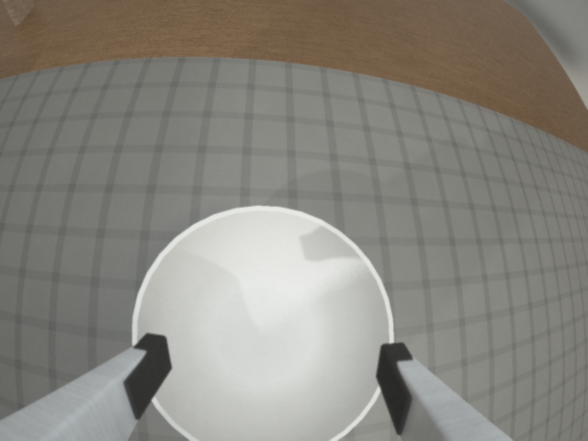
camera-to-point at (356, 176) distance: 25.1 cm
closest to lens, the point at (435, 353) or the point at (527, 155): The point at (435, 353)
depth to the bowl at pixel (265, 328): 19.2 cm
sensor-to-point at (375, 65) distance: 158.6 cm
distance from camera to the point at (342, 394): 16.6 cm
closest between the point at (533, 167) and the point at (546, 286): The point at (546, 286)
